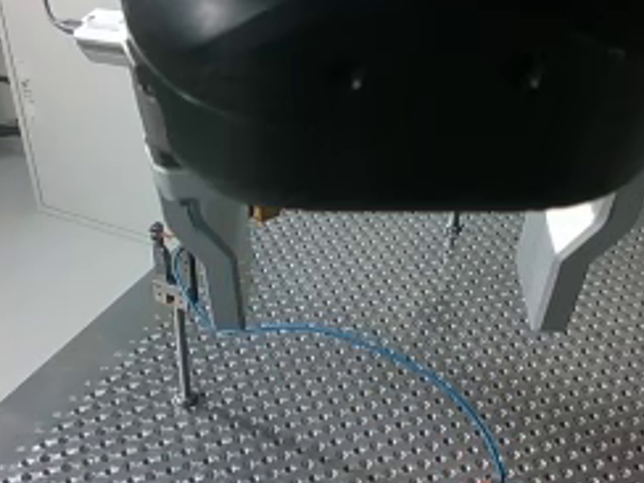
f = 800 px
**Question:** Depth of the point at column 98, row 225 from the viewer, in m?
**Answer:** 2.091 m.

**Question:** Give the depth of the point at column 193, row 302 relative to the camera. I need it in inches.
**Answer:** 23.8 in.

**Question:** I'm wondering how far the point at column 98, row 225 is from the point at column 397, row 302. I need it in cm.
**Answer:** 146.8 cm.

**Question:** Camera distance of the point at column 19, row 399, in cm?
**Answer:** 65.5 cm.

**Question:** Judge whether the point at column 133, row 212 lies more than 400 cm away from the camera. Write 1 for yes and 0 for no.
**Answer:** 0

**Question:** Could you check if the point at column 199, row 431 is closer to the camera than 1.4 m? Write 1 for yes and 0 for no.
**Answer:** 1

